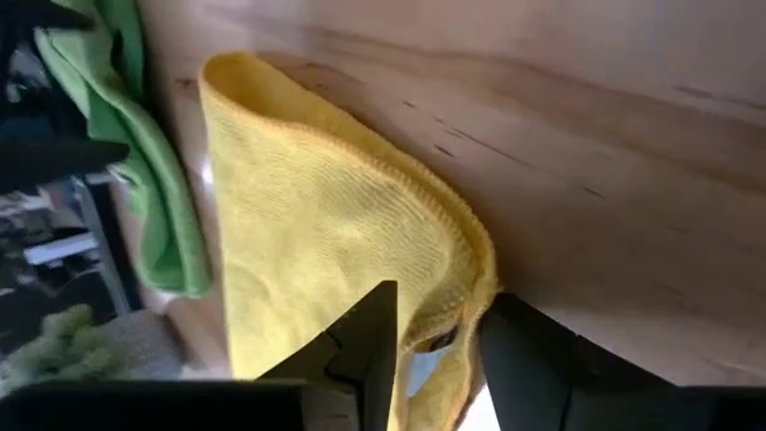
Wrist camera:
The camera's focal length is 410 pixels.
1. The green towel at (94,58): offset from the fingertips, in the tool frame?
You'd move 18.9 cm left, 6.9 cm up and 15.2 cm forward.
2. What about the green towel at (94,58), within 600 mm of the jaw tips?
yes
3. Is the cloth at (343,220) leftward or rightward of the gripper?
My answer: left.
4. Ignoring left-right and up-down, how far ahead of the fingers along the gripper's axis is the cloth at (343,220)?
That'd be 3.1 cm.
